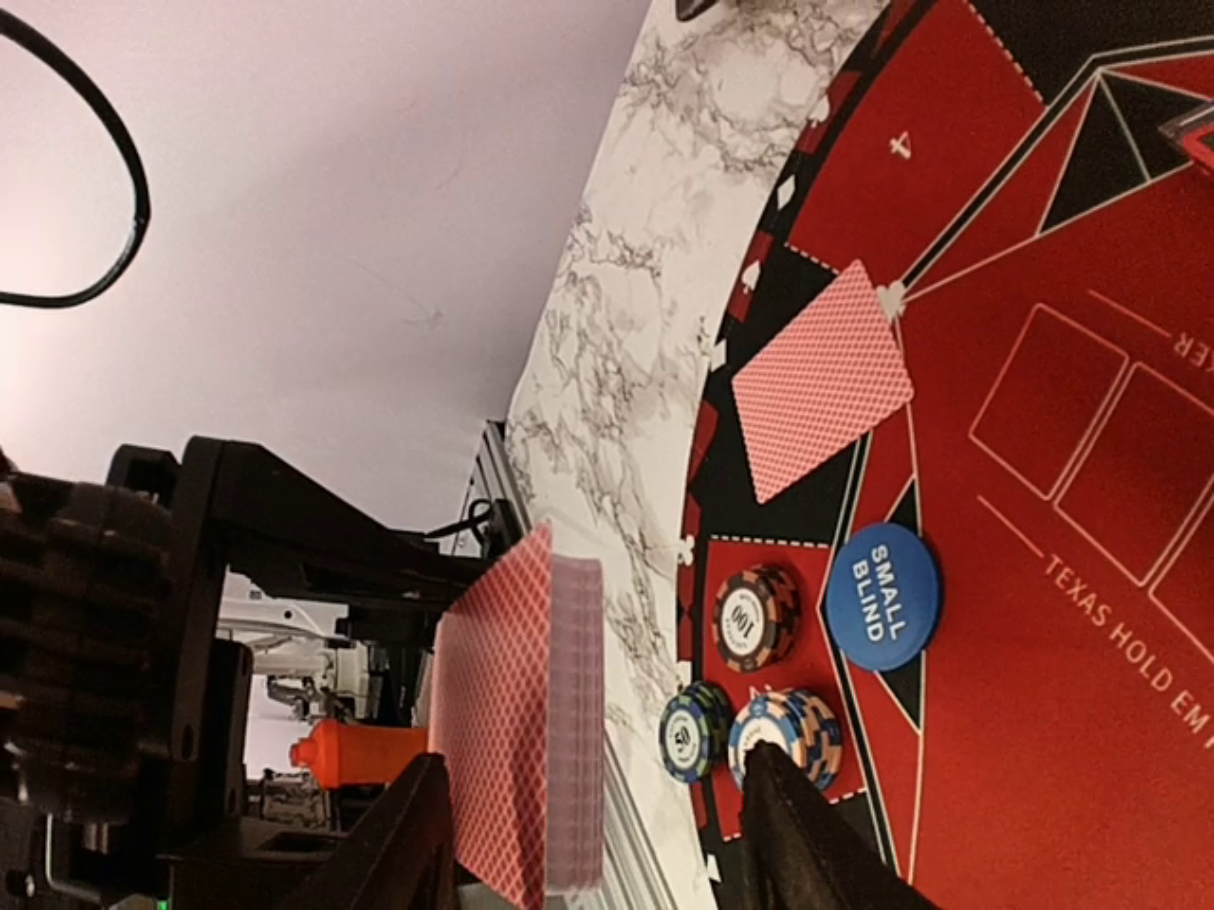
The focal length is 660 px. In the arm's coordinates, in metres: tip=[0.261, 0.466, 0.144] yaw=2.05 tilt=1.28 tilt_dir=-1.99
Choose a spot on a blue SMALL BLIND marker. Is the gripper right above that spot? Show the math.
Blue SMALL BLIND marker: at (882, 592)
Going straight down, the gripper lands at: (1013, 709)
Gap right in the picture ≈ -0.042 m
Gap up in the picture ≈ 0.043 m
Picture right, in the arm's axes = (cos(yaw), sin(yaw)) = (cos(2.05), sin(2.05)) = (-0.461, 0.887)
Picture up, in the arm's axes = (-sin(yaw), cos(yaw)) = (-0.887, -0.461)
Move = gap right × picture right + gap up × picture up = -0.042 × (-0.461, 0.887) + 0.043 × (-0.887, -0.461) = (-0.019, -0.057) m
New position = tip + move = (0.261, 0.466) + (-0.019, -0.057) = (0.242, 0.409) m
Length of the move = √((-0.019)² + (-0.057)²) = 0.060 m
Lined up (within 0.02 m)? 0.060 ≥ 0.02, so no
